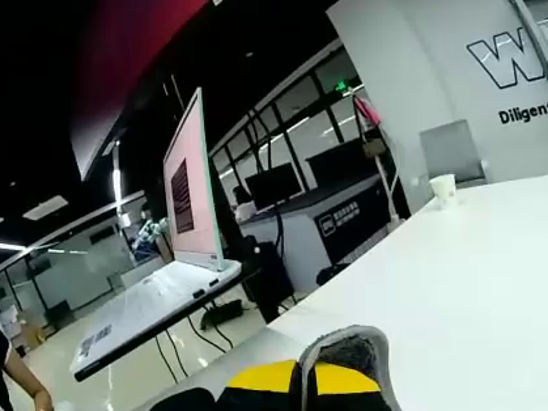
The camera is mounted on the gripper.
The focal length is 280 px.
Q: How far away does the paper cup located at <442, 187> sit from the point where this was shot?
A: Somewhere near 62.4 centimetres.
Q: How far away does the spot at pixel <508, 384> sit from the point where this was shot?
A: Somewhere near 12.3 centimetres.
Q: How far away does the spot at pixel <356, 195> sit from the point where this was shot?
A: Somewhere near 231.8 centimetres.
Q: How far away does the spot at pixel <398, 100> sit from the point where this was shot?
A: Somewhere near 215.0 centimetres.
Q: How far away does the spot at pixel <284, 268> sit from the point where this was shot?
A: Somewhere near 244.4 centimetres.
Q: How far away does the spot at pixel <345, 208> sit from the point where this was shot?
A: Somewhere near 222.1 centimetres.
